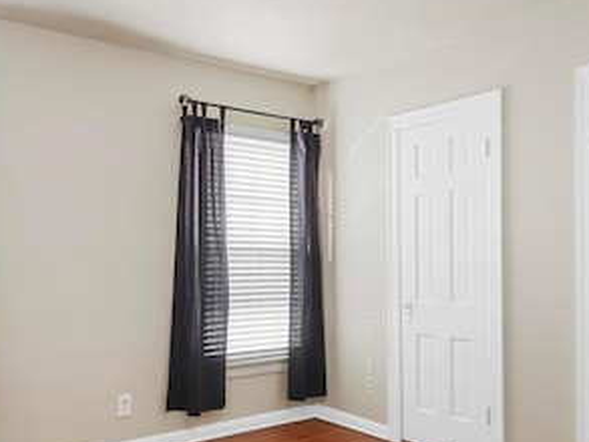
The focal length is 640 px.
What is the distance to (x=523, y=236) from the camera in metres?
3.64

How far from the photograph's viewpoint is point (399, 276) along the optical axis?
14.1 feet

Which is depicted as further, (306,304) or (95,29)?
(306,304)

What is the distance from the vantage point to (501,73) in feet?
12.4

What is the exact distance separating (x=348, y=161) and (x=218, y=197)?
41.5 inches

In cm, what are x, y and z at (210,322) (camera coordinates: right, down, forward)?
(-57, 67, 416)

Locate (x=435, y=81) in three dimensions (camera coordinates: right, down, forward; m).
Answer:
(0.86, -0.86, 4.15)

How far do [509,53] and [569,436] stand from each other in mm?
2086

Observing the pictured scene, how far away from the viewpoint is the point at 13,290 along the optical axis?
338 centimetres

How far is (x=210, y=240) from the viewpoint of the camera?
419 centimetres

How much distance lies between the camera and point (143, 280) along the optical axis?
3926 millimetres

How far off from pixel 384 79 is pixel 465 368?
77.9 inches

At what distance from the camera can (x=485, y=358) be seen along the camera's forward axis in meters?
3.77

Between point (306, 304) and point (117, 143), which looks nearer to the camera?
point (117, 143)

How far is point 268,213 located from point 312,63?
1.08 meters

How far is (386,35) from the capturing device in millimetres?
3928

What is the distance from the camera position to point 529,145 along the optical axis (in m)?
3.64

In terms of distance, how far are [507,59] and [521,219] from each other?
0.90 metres

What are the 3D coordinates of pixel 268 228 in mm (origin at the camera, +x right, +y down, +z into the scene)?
(-200, 55, 4597)

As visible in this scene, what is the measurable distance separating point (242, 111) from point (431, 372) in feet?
7.05
